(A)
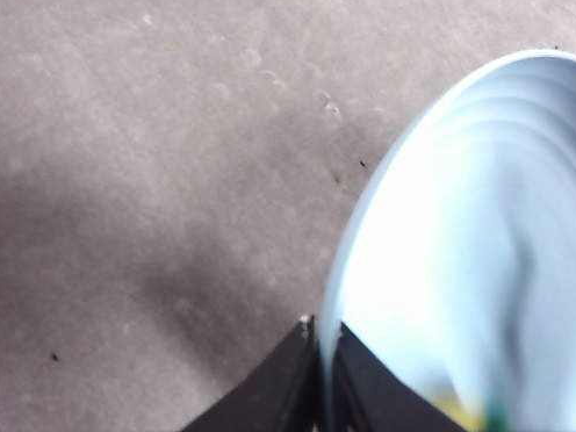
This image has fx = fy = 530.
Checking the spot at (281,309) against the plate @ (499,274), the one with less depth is the plate @ (499,274).
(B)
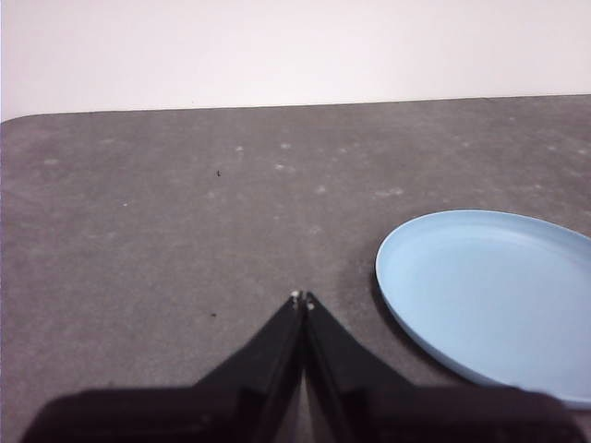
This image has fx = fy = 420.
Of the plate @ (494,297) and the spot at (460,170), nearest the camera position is the plate @ (494,297).
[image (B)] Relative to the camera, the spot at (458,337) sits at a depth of 11 inches.
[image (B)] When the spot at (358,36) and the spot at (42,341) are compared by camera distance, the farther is the spot at (358,36).
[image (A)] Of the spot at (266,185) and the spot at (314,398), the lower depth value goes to the spot at (314,398).
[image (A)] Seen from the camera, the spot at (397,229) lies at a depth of 6 inches.
